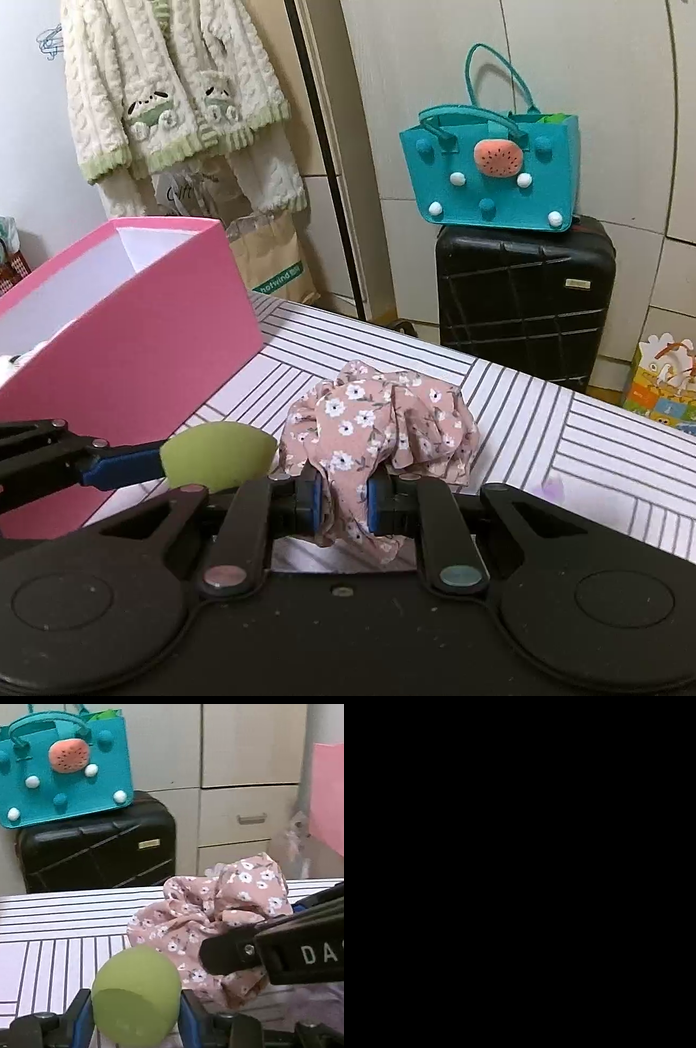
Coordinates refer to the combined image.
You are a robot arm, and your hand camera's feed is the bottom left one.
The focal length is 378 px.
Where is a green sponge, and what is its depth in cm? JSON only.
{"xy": [135, 1002], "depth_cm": 13.8}
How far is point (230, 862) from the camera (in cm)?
116.6
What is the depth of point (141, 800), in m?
0.86
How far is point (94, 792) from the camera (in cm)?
75.2
